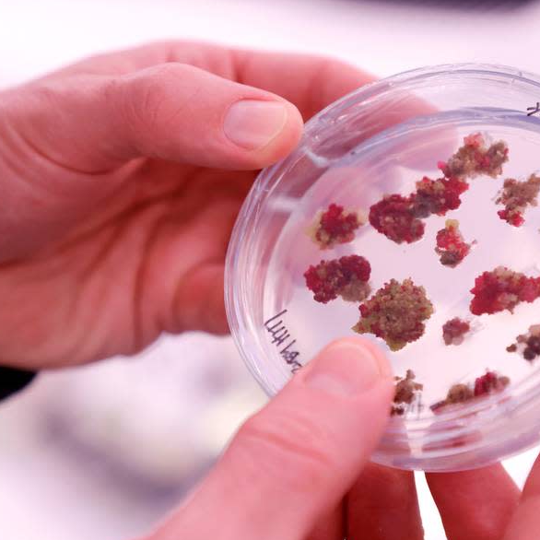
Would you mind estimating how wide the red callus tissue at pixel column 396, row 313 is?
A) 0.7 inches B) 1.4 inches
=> A
